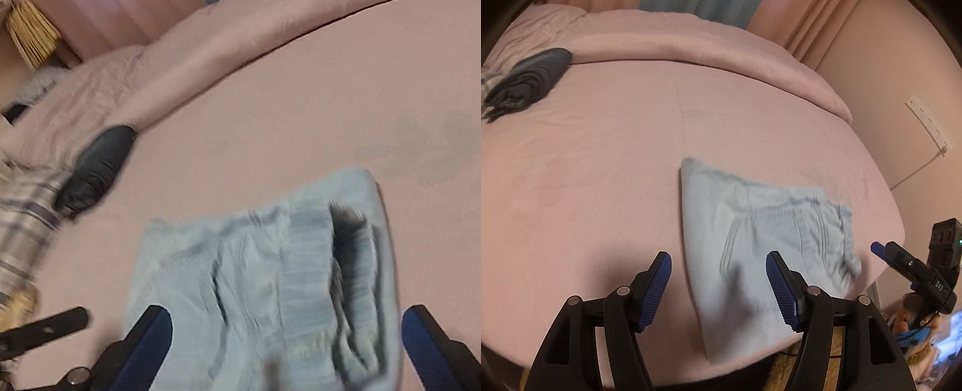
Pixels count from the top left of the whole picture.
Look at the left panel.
What's the camera's distance to the point at (x=117, y=44)? I need it in millimeters. Reply in plain English.
That's 1470 mm.
distance from camera to the plaid cloth near (x=23, y=226)? I need it in millimeters. Reply in plain English.
The plaid cloth near (x=23, y=226) sits about 722 mm away.
Guess how far the point at (x=409, y=94) is from the lens. I need it in millimeters. Reply in plain English.
It's 270 mm away.
Is the point at (x=307, y=118) nearer to the camera than the point at (x=96, y=30), or the other way round? Reply in plain English.
Should be the point at (x=307, y=118).
For the log: distance between the point at (x=96, y=30) and the point at (x=307, y=118)? I need it in millimeters. Reply in plain English.
Straight line: 1605 mm.
How far is the point at (x=372, y=67) from where the picture was taken? I need it in millimeters. Reply in plain English.
Roughly 344 mm from the viewpoint.
